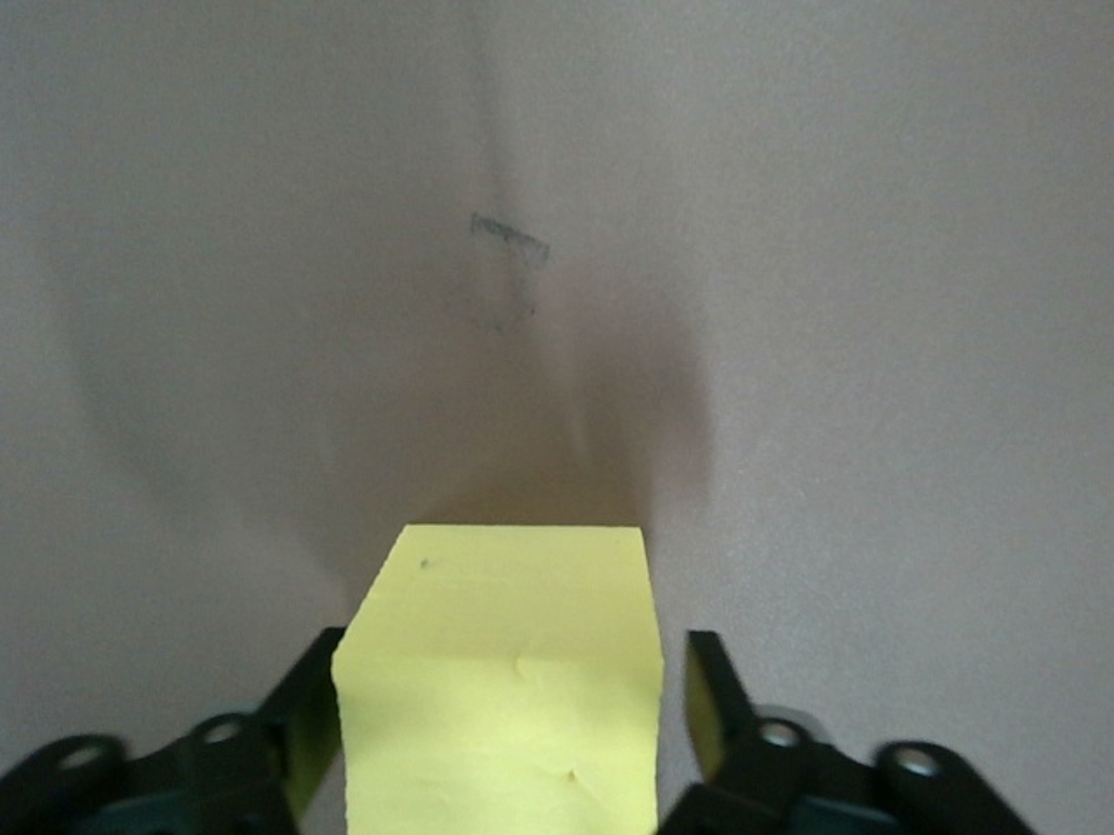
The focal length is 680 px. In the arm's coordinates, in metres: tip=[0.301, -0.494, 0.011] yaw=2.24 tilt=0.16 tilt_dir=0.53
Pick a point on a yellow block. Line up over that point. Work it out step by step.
Yellow block: pixel (496, 661)
Going straight down, the gripper lands at: (520, 679)
Error right in the image ≈ 0.000 m
Error up in the image ≈ 0.033 m
Image right, in the arm's axes = (cos(yaw), sin(yaw)) = (cos(2.24), sin(2.24)) = (-0.620, 0.784)
Image up, in the arm's axes = (-sin(yaw), cos(yaw)) = (-0.784, -0.620)
Move = error right · image right + error up · image up = 0.000 · (-0.620, 0.784) + 0.033 · (-0.784, -0.620) = (-0.026, -0.020) m
Goal = tip + move = (0.301, -0.494) + (-0.026, -0.020) = (0.275, -0.514) m
Length of the move = √((-0.026)² + (-0.020)²) = 0.033 m
Lined up before moving (within 0.02 m)? 0.033 ≥ 0.02, so no
